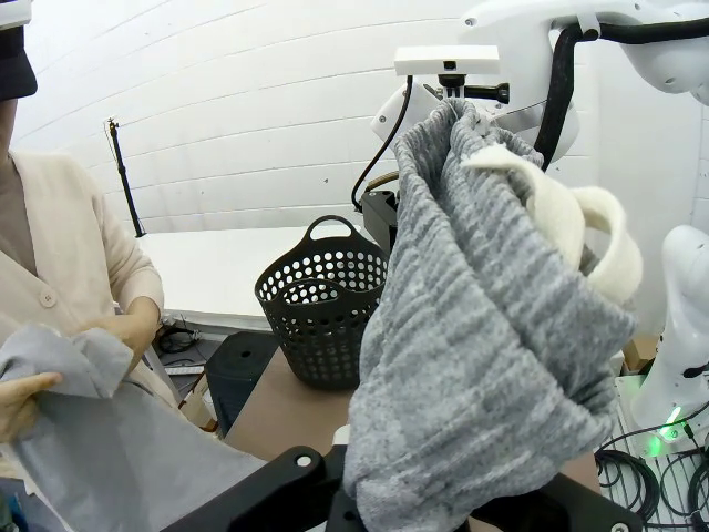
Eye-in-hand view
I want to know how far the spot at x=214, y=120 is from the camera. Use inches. ~69.4 in.
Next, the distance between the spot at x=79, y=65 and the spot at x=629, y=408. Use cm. ~287.0 cm.
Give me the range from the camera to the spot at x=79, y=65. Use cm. ~174.5 cm.
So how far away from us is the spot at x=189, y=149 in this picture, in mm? ~1857 mm.
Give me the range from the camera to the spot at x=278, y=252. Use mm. ~1266 mm.
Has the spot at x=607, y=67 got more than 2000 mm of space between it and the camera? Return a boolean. False
